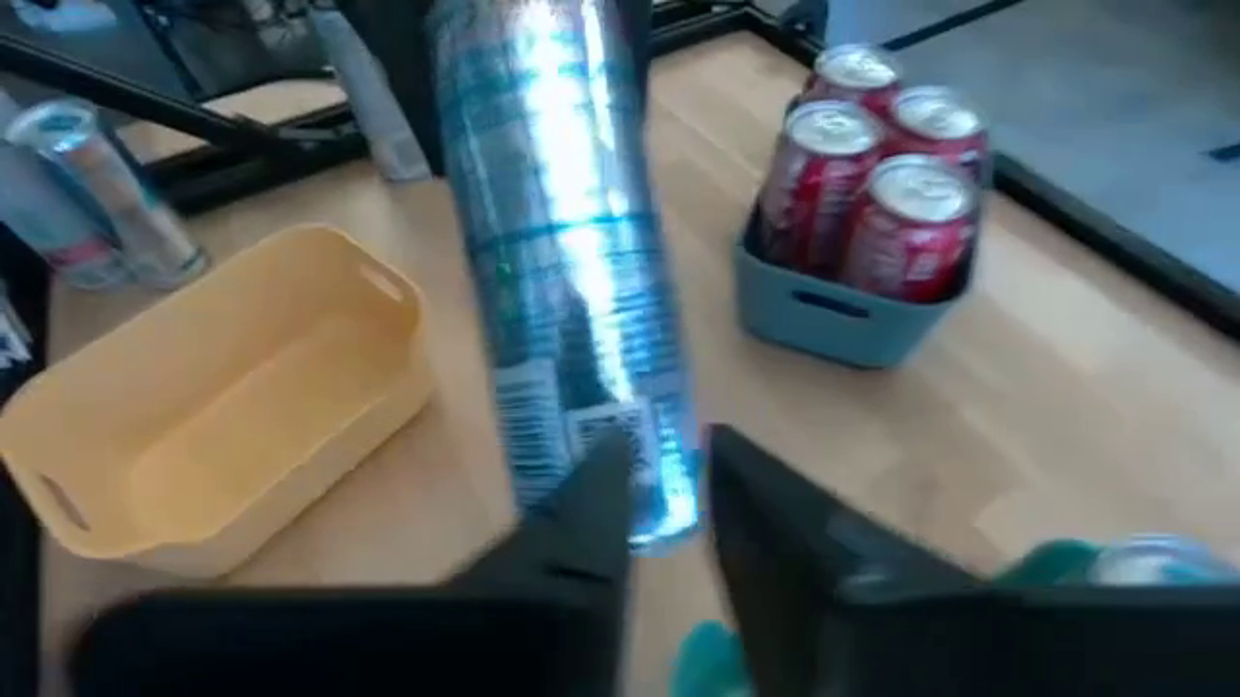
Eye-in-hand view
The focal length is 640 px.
How wide does the dark can at (911, 221) measure? [cm] Round it.
Answer: About 6 centimetres.
Which one is farther, camera-wise: the silver can at (535, 84) or the silver-topped can at (859, 74)?
Answer: The silver-topped can.
Which is farther away in this picture, the dark can at (911, 221) or the yellow tray?
Answer: The yellow tray.
